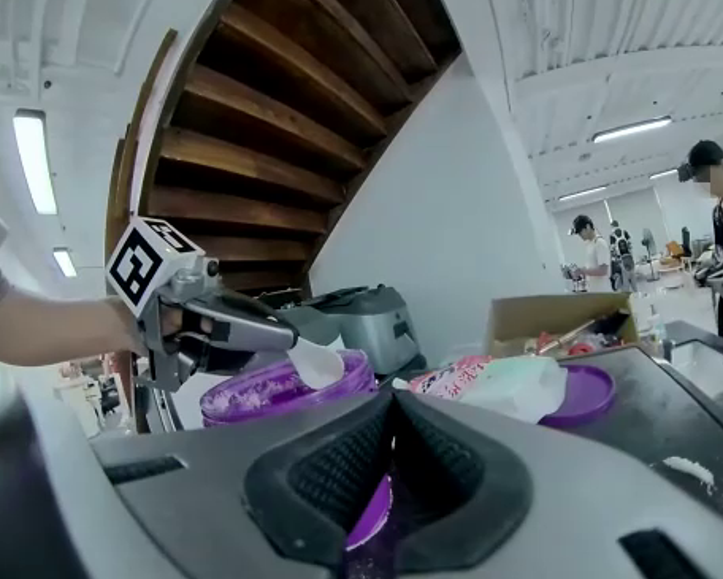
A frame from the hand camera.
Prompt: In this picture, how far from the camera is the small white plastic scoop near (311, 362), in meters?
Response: Around 0.24 metres

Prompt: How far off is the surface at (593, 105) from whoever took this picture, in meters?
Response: Around 1.48 metres

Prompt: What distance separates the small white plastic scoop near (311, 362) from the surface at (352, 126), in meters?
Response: Around 1.52 metres

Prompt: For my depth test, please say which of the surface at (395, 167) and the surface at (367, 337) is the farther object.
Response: The surface at (395, 167)

